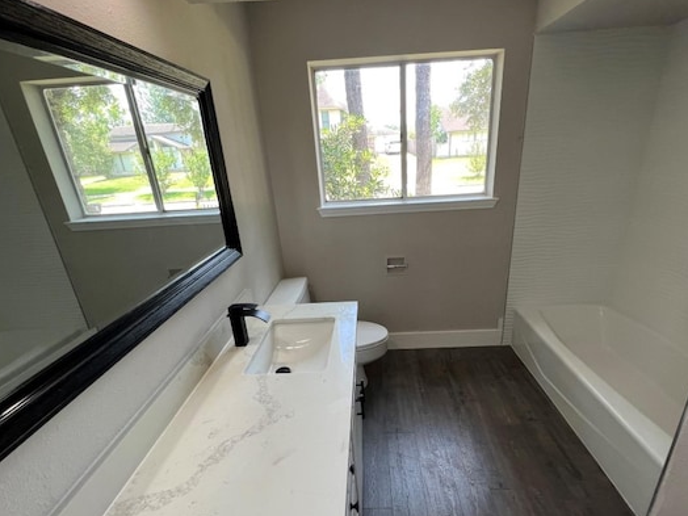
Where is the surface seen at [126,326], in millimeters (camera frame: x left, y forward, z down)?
(562, 898, 182)

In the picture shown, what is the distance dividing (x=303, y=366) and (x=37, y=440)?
37.2 inches

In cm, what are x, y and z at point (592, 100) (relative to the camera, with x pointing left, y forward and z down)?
(-157, 204, -98)

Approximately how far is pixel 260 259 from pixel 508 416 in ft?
5.88

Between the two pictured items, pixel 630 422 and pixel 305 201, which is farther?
pixel 305 201

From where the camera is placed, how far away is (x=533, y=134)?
2139 millimetres

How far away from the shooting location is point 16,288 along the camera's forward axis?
2.17 feet

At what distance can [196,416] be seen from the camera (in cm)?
105

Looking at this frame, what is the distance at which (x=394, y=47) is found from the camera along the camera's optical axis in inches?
82.8

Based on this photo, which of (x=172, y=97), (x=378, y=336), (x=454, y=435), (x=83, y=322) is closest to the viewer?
(x=83, y=322)

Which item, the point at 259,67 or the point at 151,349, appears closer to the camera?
the point at 151,349

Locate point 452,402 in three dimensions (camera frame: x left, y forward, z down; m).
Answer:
(-0.72, 2.07, 0.95)

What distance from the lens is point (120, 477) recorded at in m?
0.83

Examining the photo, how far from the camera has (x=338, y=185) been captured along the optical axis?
2.48 metres

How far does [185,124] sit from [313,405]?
1.15 m

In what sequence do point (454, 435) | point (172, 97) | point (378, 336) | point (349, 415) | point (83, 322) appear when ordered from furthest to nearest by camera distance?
point (378, 336) > point (454, 435) > point (172, 97) > point (349, 415) > point (83, 322)

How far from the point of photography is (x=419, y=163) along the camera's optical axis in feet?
7.80

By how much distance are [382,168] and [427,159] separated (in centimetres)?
32

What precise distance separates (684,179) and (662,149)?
0.88ft

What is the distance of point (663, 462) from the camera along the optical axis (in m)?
1.18

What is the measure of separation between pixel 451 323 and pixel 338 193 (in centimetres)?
137

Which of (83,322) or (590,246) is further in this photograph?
(590,246)

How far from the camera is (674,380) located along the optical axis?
6.02 feet
